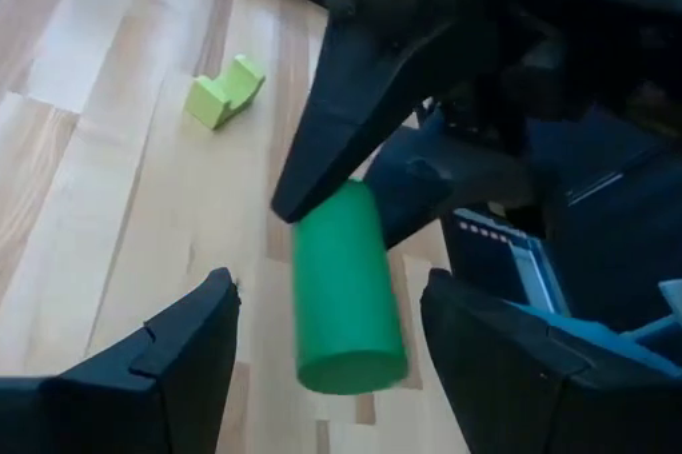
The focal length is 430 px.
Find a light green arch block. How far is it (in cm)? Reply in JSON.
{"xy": [223, 92], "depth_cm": 32.4}
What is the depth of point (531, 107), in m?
0.163
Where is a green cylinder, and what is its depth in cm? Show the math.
Pixel: (347, 294)
Endpoints: (323, 204), (357, 394)
Apparent size = √((357 - 323)² + (394 - 204)²) = 193 px
True size ≈ 5.7 cm
Depth = focal length × true size / apparent size = 430 × 5.7 / 193 = 12.7 cm
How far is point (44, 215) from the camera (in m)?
0.243
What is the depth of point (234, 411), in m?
0.235
